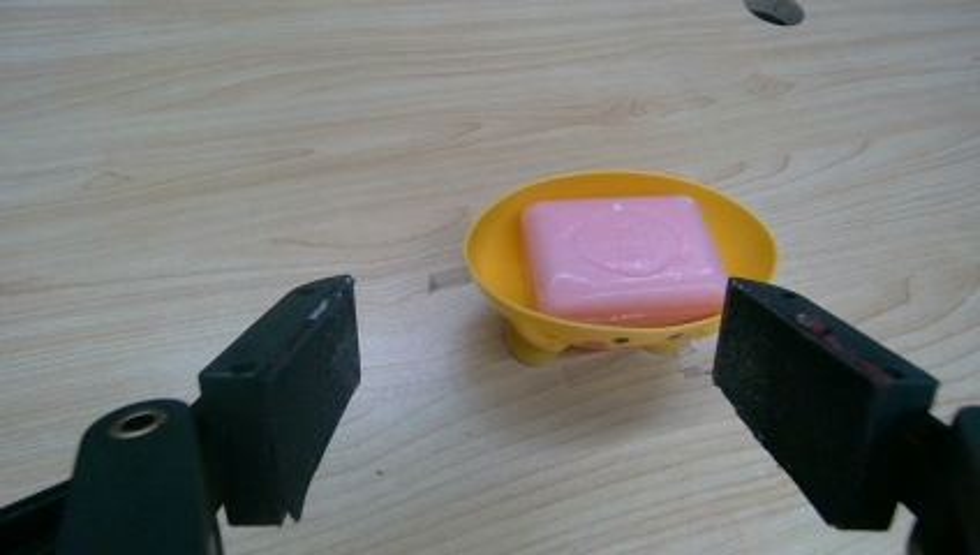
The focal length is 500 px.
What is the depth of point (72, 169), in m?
0.26
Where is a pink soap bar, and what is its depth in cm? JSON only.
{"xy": [627, 271], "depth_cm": 19.1}
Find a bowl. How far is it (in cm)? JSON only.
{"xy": [539, 334], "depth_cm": 18.9}
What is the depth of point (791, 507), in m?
0.21
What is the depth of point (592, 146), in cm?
30.3
